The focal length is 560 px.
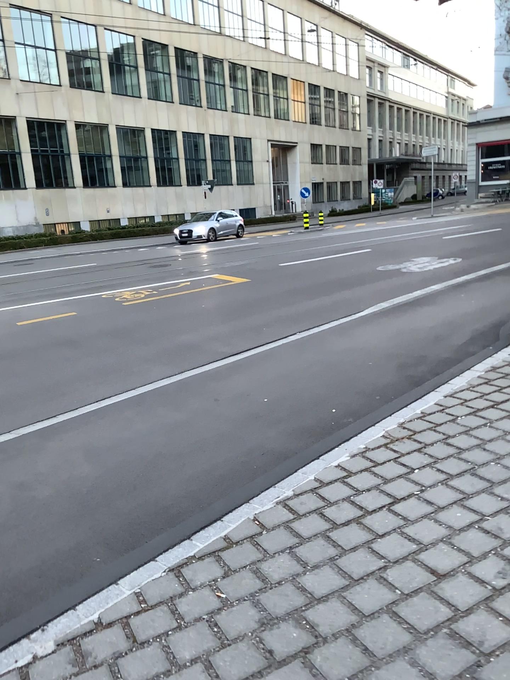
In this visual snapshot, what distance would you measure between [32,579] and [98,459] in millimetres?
1299

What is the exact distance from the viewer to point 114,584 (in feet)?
8.34

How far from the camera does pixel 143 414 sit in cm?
471

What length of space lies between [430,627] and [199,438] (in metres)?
2.30

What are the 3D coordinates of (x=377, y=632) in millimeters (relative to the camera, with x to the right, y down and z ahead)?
(453, 1100, 2068)

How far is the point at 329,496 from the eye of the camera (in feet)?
10.1

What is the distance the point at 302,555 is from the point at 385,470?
923 millimetres

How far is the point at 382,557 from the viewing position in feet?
8.16

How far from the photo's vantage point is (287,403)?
4566 millimetres

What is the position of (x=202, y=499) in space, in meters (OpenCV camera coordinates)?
(-0.30, 0.95, 3.21)

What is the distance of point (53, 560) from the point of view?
9.07 ft

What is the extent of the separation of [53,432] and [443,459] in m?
3.01

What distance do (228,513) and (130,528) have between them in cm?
52

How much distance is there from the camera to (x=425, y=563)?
2406mm

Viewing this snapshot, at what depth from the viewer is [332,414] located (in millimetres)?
4270

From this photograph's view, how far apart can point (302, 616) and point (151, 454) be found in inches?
76.5

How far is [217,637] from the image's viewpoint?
215cm

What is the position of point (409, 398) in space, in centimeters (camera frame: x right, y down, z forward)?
(121, 52, 441)
